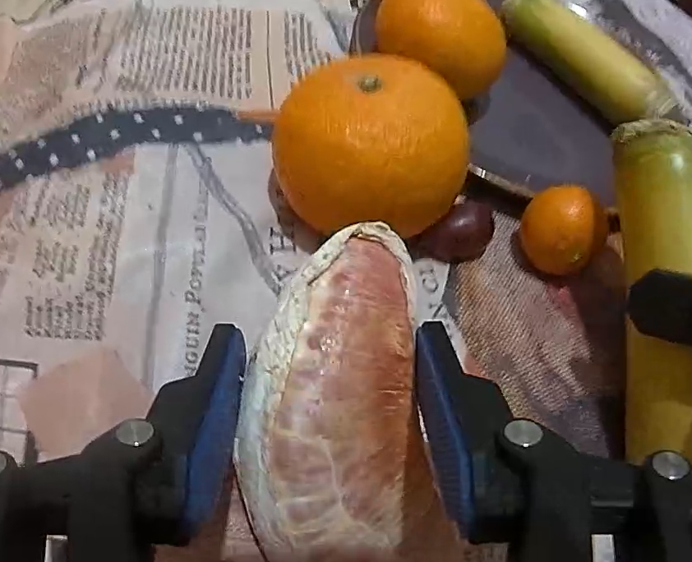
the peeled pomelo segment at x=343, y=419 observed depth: 10.3cm
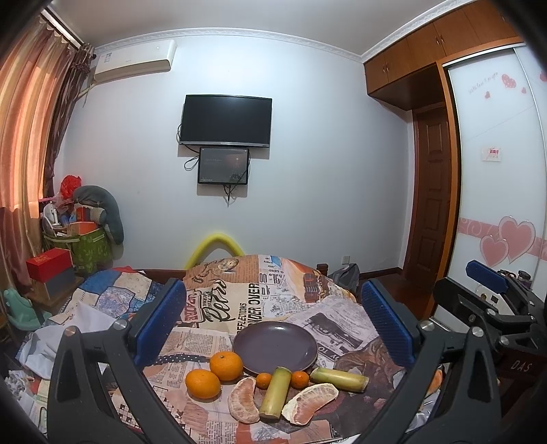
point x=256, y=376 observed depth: 33.6cm
